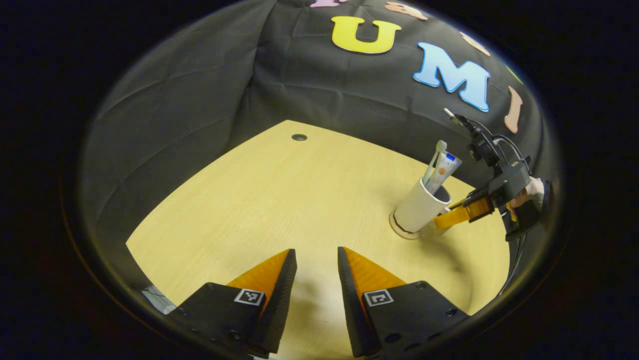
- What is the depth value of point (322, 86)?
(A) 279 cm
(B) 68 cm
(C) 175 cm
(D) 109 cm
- (B) 68 cm
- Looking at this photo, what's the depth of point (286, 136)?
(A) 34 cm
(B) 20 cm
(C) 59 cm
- (C) 59 cm
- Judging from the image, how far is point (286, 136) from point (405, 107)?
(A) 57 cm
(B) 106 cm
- (A) 57 cm
